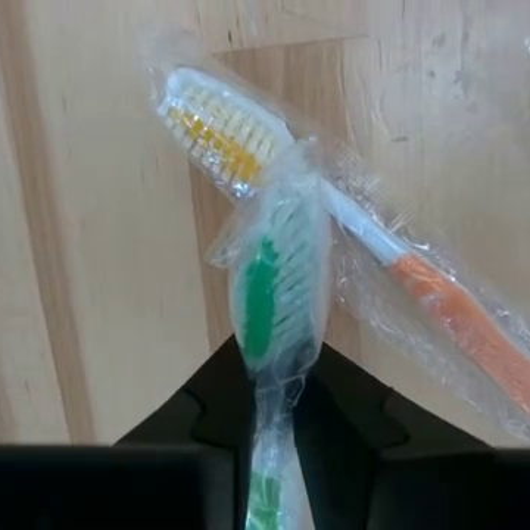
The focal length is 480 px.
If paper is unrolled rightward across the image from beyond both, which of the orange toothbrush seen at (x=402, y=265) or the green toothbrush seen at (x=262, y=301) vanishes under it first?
the green toothbrush
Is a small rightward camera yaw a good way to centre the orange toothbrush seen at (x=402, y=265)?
yes
